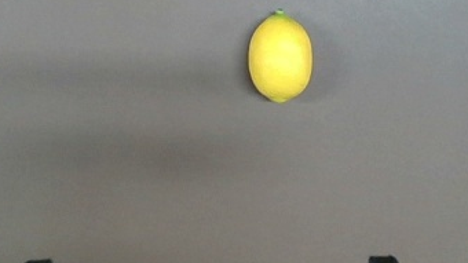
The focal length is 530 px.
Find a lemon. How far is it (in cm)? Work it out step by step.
Position in the image: (280, 48)
Edges: (253, 31), (306, 85)
Size in pixels = √((306 − 253)² + (85 − 31)²) = 76 px
True size ≈ 7.5 cm
Distance = focal length × true size / size in pixels = 530 × 7.5 / 76 = 52.3 cm
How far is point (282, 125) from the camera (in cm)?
57.7
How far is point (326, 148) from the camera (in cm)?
57.7
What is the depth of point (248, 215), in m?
0.590
